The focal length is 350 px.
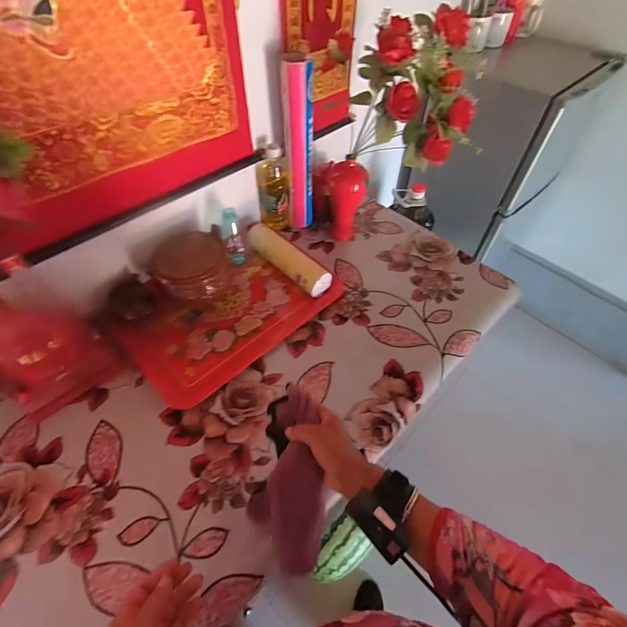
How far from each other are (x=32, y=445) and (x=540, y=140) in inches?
49.64

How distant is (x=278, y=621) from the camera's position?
99.7 cm

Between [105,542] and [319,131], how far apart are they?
970 millimetres

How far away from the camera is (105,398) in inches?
25.22

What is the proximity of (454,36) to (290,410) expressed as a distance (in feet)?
2.027

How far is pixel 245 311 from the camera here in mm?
759

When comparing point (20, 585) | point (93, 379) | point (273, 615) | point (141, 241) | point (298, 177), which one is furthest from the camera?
point (273, 615)

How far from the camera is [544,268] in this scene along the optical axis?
1.276m

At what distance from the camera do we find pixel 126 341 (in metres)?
0.688

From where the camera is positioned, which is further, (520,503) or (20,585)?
(520,503)

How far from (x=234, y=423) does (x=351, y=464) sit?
27.2 cm

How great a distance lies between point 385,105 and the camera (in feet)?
1.932

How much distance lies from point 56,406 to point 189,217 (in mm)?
442

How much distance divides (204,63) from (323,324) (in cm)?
51.3

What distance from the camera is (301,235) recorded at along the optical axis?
2.957 feet

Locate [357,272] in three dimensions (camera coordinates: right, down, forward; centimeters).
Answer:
(10.4, -9.8, 82.5)

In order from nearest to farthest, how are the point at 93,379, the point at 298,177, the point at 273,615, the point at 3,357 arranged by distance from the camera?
the point at 3,357, the point at 93,379, the point at 298,177, the point at 273,615

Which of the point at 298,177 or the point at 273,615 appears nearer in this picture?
the point at 298,177

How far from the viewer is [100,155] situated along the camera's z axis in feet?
1.870

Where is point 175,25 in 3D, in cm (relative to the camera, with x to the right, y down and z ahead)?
(-21.2, -44.1, 53.2)

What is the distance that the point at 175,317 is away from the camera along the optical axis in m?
0.729

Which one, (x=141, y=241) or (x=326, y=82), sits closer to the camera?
(x=141, y=241)

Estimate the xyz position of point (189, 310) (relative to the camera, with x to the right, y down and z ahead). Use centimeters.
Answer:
(-26.5, -0.7, 74.5)
